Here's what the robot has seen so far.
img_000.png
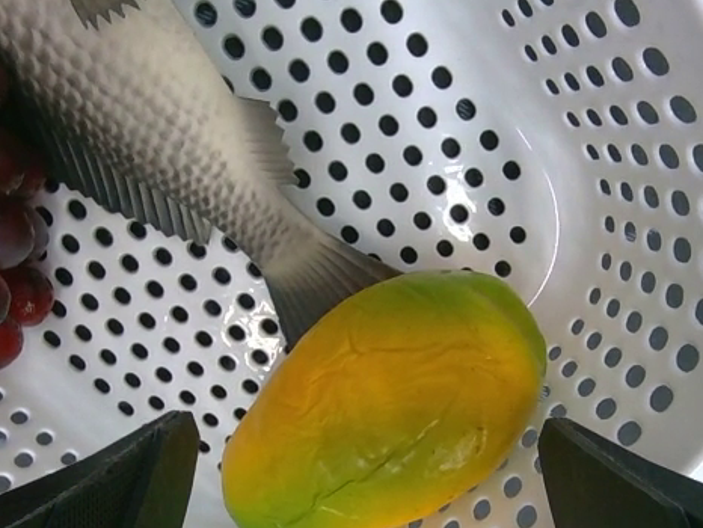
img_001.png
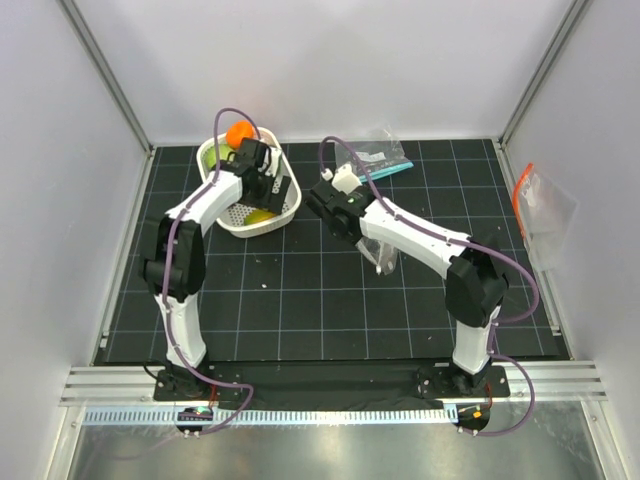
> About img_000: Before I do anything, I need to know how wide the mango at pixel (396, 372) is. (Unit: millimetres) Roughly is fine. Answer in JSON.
{"result_mm": 61}
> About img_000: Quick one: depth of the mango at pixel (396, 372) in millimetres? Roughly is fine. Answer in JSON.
{"result_mm": 148}
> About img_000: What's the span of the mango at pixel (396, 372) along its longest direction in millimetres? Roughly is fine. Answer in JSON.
{"result_mm": 103}
